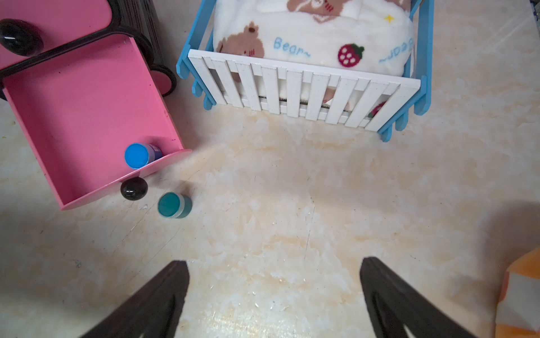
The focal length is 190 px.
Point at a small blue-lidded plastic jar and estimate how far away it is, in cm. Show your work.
Location: (141, 154)
Opposite edges: (136, 143), (147, 163)
Span in pixels = √((147 - 136)² + (163 - 143)²) = 23 px
Physical span ≈ 3.0 cm
Distance from the camera = focal length × physical span / span in pixels = 190 × 3.0 / 23 = 24.8 cm
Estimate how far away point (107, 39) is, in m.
0.238
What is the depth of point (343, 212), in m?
0.273
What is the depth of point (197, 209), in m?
0.289
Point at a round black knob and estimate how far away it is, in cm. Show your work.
Location: (134, 189)
Opposite edges: (130, 178), (137, 199)
Span in pixels = √((137 - 130)² + (199 - 178)²) = 22 px
Physical span ≈ 2.8 cm
Distance from the camera = focal length × physical span / span in pixels = 190 × 2.8 / 22 = 24.2 cm
